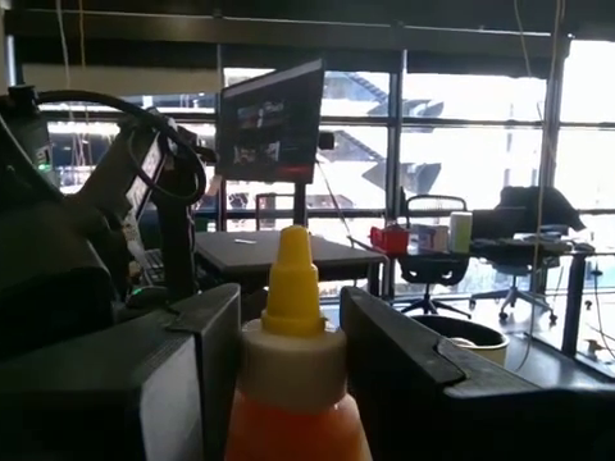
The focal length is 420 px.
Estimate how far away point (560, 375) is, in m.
2.511
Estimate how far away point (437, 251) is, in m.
2.442
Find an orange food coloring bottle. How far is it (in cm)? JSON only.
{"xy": [295, 386], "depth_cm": 8.7}
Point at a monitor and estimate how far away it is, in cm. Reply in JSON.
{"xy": [272, 122], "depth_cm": 120.0}
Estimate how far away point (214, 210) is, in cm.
343.3
